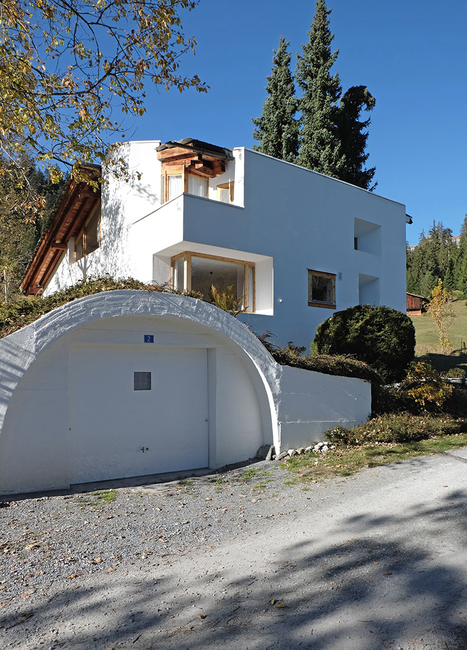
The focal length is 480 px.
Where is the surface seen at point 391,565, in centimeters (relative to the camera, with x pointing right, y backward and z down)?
(166, -502, 253)

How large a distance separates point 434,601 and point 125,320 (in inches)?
262

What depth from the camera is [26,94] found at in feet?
29.1

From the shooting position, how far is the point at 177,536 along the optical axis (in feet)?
20.5

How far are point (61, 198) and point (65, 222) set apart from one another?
182cm

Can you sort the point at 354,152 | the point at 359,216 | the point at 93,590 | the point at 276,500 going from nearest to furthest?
1. the point at 93,590
2. the point at 276,500
3. the point at 359,216
4. the point at 354,152

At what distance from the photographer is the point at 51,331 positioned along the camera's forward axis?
25.8ft

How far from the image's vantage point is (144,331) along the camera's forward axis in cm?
930

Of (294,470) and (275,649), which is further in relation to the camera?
(294,470)

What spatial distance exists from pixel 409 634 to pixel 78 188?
17.2 meters

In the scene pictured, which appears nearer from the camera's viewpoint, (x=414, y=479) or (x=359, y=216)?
(x=414, y=479)

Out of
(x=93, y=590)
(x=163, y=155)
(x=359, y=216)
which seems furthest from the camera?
(x=359, y=216)

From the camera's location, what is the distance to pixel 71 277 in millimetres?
20984

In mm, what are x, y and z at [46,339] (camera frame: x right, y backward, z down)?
(-3050, -7777, 236)

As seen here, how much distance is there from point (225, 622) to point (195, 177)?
1373 centimetres

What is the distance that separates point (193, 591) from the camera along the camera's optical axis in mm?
4625

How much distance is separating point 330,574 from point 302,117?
26.8m

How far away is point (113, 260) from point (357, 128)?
61.1ft

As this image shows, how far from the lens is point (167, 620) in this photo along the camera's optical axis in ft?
13.5

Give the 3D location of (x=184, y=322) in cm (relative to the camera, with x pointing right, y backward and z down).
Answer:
(-101, -975, -4)

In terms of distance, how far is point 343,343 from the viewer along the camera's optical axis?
14039 millimetres

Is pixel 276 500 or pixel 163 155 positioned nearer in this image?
pixel 276 500

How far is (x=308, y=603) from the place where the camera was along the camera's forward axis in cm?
431
